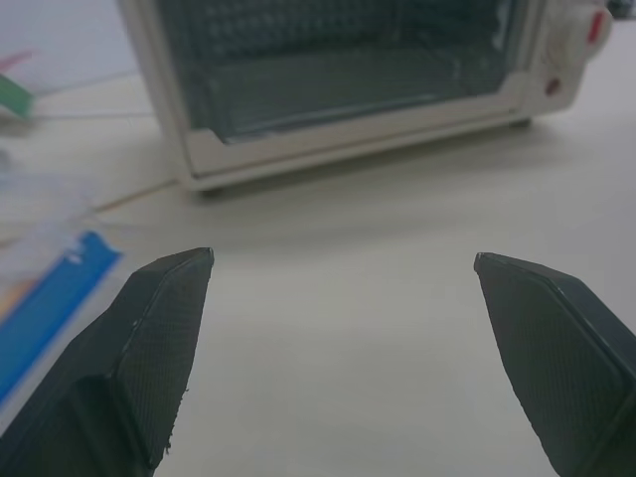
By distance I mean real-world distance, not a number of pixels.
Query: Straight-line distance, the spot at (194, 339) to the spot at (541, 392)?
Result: about 2.8 in
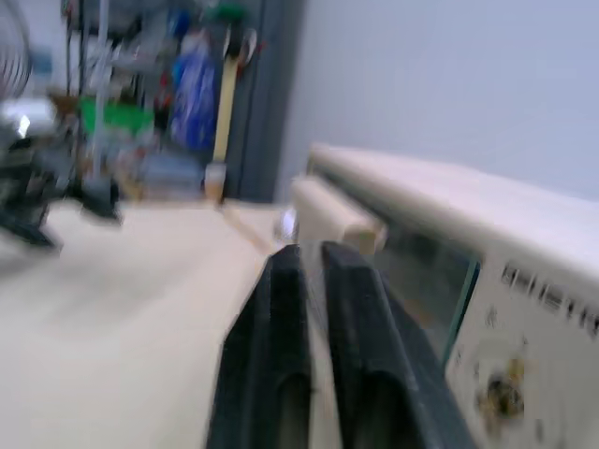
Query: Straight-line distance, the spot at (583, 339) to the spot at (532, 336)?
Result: about 0.8 in
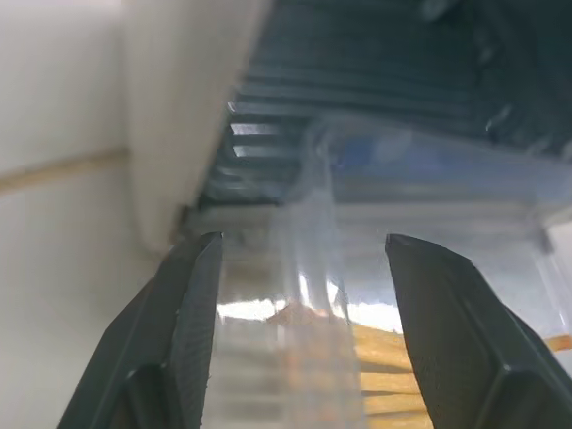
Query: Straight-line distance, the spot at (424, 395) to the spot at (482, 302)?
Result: about 1.0 in
